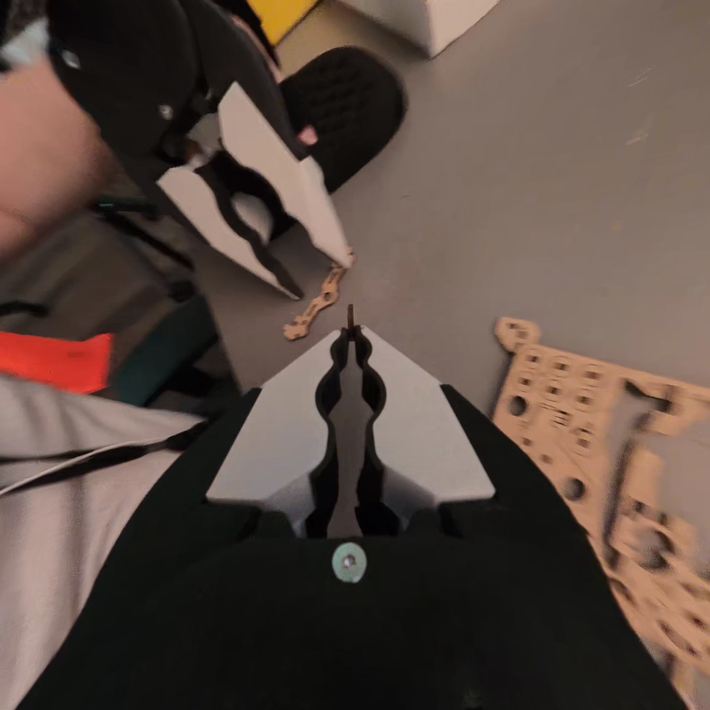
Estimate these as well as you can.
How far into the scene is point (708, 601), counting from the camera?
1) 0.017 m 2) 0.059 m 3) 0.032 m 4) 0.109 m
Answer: 4
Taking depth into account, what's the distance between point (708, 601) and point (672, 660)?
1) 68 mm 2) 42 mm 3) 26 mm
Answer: 3
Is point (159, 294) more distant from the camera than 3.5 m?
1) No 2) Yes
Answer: 1
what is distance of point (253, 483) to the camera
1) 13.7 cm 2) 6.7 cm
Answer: 2
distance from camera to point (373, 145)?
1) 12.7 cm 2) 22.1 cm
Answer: 2
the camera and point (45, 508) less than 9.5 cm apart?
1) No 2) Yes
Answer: 1
